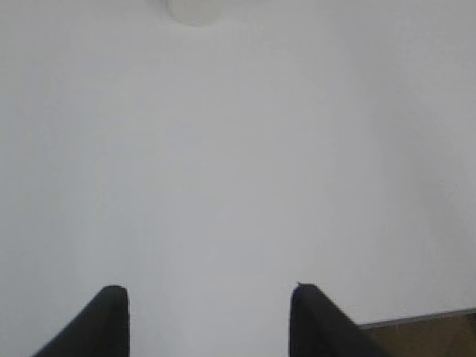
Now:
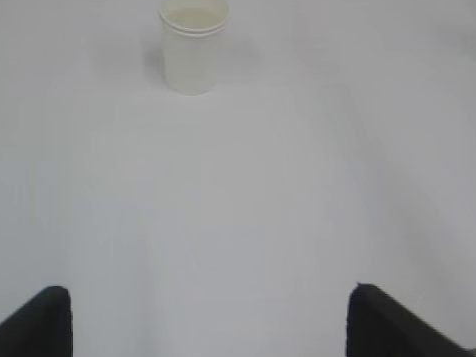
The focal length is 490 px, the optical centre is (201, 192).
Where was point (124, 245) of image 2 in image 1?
[126, 196]
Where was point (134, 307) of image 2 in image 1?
[137, 262]
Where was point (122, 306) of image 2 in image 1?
[125, 260]
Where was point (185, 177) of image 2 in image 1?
[190, 122]
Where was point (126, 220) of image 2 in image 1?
[128, 169]
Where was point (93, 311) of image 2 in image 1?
[95, 265]
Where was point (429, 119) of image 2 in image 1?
[456, 57]
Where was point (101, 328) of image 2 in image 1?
[103, 283]
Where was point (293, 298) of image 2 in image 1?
[302, 253]
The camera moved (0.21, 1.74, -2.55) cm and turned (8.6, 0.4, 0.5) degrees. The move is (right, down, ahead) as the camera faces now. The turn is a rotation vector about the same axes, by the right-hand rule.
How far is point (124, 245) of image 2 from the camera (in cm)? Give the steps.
In image 1: (126, 196)
Lens distortion: small
Corrected for the turn = (126, 196) rotated by (-8.6, -0.4, -0.5) degrees = (122, 271)
Shift in y = 271 - 245 = 26 px
Pixels from centre = 271 - 192 = 79 px
Depth = (focal length * move down - pixels from centre * move ahead) / shift = (490 * 1.74 - 79 * (-2.55)) / 26 = (852.6 - (-201.45)) / 26 = 1054.05 / 26 = 40.5 cm
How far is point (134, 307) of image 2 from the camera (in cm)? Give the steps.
In image 1: (137, 262)
Lens distortion: small
Corrected for the turn = (137, 262) rotated by (-8.6, -0.4, -0.5) degrees = (132, 340)
Shift in y = 340 - 307 = 33 px
Pixels from centre = 340 - 192 = 148 px
Depth = (focal length * move down - pixels from centre * move ahead) / shift = (490 * 1.74 - 148 * (-2.55)) / 33 = (852.6 - (-377.4)) / 33 = 1230 / 33 = 37.3 cm
